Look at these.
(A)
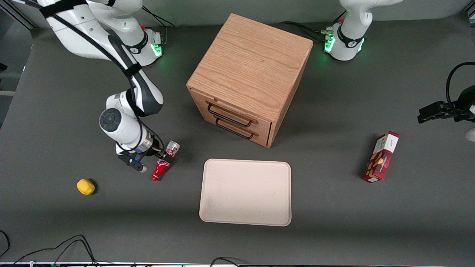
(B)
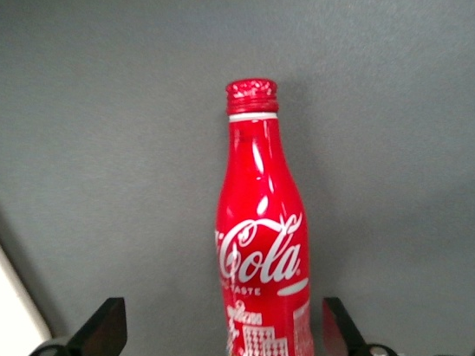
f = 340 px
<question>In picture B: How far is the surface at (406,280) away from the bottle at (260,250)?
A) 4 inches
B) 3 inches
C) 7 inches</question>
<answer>A</answer>
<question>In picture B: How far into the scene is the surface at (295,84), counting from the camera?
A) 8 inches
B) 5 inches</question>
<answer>A</answer>
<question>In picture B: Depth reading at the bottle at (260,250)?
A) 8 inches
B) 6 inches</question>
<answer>B</answer>
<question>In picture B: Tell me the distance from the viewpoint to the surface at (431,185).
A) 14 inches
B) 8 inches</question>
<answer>B</answer>
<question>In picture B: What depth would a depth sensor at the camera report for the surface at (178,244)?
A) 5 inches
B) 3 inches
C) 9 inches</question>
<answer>C</answer>
